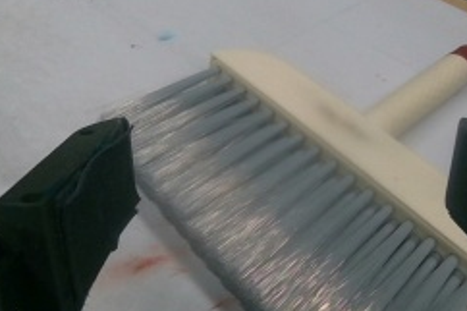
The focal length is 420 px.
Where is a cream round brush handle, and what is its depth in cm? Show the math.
Location: (437, 85)
Endpoints: (418, 75), (439, 103)
Size in pixels = √((439 − 418)² + (103 − 75)²) = 35 px
Actual size ≈ 2.0 cm
Depth = focal length × actual size / size in pixels = 420 × 2.0 / 35 = 24.0 cm
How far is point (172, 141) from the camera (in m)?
0.17
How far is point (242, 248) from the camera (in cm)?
14.6
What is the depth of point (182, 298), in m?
0.14
